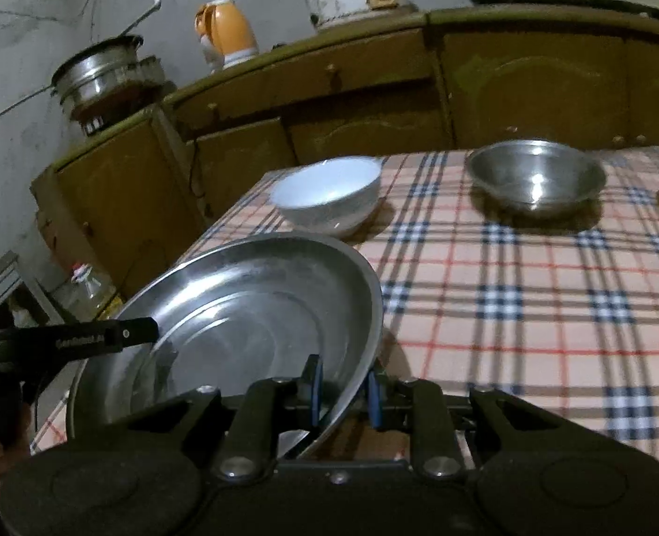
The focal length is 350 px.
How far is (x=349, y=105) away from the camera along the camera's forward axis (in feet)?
2.29

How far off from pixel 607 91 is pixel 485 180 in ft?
1.35

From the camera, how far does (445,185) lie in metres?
0.44

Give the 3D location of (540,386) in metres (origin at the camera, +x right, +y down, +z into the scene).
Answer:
(0.138, 0.076, 0.188)

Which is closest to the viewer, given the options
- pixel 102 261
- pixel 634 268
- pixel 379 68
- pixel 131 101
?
pixel 634 268

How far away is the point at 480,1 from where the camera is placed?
1.795ft

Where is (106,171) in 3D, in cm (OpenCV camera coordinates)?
(-68.2, -30.1, 88.3)

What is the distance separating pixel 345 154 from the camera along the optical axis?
0.77m

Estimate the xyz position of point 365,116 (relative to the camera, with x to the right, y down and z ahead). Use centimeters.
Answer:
(7.6, -32.5, 69.7)

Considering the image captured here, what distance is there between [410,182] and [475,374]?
1.044ft

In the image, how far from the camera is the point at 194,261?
0.780 feet

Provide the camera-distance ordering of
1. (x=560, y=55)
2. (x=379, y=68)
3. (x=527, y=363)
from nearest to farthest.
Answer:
(x=527, y=363) → (x=560, y=55) → (x=379, y=68)

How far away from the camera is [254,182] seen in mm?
919

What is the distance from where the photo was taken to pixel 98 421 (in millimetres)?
152

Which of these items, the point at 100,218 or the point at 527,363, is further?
the point at 100,218

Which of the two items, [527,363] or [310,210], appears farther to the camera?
[310,210]

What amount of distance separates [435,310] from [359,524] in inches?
9.75

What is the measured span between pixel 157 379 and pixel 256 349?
6.9cm

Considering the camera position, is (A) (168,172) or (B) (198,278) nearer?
(B) (198,278)

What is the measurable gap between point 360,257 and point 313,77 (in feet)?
2.03

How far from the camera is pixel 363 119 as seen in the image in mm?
705

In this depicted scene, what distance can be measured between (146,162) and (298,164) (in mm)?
490

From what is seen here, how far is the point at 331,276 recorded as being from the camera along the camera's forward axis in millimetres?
203
